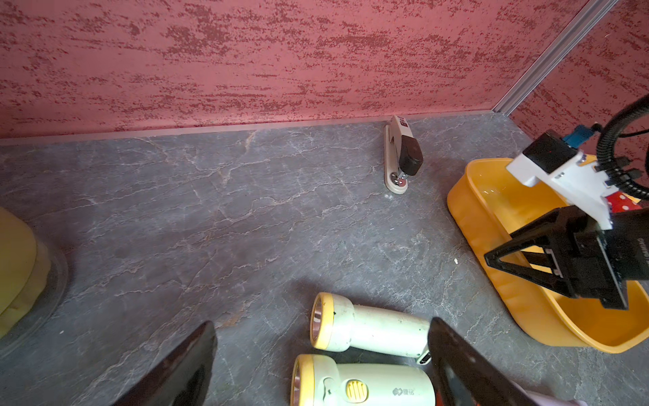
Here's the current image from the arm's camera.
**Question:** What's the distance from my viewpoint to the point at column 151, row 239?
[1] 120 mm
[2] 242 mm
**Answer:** [2] 242 mm

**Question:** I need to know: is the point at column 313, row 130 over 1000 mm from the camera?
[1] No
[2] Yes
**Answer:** [1] No

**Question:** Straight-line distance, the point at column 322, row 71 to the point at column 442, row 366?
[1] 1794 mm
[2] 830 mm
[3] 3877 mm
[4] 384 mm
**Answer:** [4] 384 mm

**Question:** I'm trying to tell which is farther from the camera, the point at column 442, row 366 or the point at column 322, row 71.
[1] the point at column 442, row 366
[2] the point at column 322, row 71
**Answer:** [2] the point at column 322, row 71

